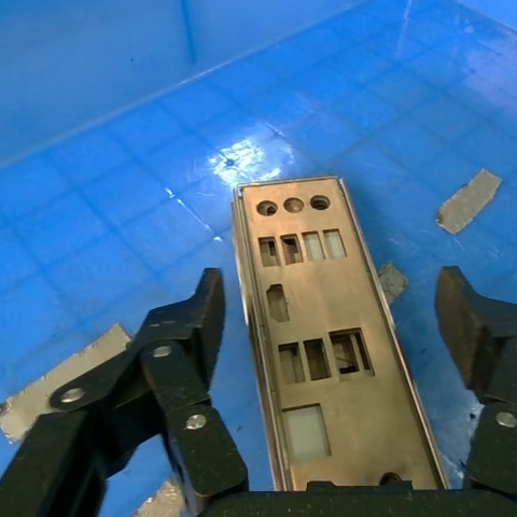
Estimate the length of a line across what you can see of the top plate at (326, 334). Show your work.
Actual span ≈ 4.8 cm
Edge pixels: (255, 351), (394, 327)
Span in the image = √((394 - 255)² + (351 - 327)²) = 141 px
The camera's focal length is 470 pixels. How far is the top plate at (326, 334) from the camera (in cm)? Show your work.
Distance from the camera = focal length · actual span / span in the image = 470 · 4.8 / 141 = 16.0 cm
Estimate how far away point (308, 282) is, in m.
0.170
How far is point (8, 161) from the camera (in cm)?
20.3
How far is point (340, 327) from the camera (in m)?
0.159
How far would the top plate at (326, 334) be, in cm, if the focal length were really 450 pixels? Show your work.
Distance from the camera = focal length · actual span / span in the image = 450 · 4.8 / 141 = 15.3 cm
